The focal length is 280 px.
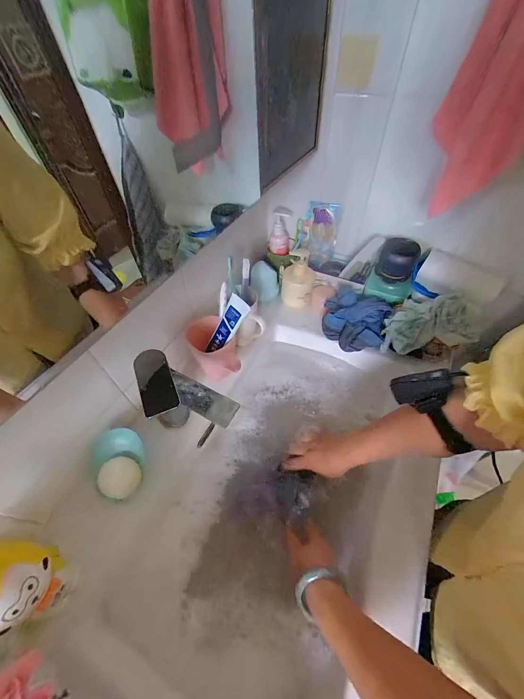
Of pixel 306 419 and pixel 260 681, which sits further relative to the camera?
pixel 306 419

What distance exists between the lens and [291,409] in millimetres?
586

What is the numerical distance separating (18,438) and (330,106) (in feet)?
2.469

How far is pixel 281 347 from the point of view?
0.676 meters

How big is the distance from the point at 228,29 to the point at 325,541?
0.822 m

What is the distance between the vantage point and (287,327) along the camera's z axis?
0.685 m

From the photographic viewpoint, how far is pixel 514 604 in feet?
0.662

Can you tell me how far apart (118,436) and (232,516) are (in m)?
0.232

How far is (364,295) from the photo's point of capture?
646mm

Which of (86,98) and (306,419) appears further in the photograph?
(86,98)

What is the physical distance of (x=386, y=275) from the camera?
605mm

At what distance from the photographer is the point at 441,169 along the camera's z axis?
0.455 m

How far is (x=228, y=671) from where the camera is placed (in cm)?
35.2

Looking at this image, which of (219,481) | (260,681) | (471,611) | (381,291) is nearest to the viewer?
(471,611)

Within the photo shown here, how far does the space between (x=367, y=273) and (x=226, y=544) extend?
23.91 inches

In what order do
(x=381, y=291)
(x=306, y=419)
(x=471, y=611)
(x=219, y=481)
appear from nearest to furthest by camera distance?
(x=471, y=611), (x=219, y=481), (x=306, y=419), (x=381, y=291)

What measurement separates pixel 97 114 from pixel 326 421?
0.949m

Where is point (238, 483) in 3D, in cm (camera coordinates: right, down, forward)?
(-4.3, 24.4, 50.9)

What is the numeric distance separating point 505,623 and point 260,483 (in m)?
0.358

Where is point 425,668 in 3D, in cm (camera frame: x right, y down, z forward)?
(15.1, 29.5, 25.9)

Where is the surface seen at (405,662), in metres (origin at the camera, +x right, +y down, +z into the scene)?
(0.134, 0.293, 0.262)

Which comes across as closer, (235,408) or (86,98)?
(235,408)

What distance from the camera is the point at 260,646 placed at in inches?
14.58
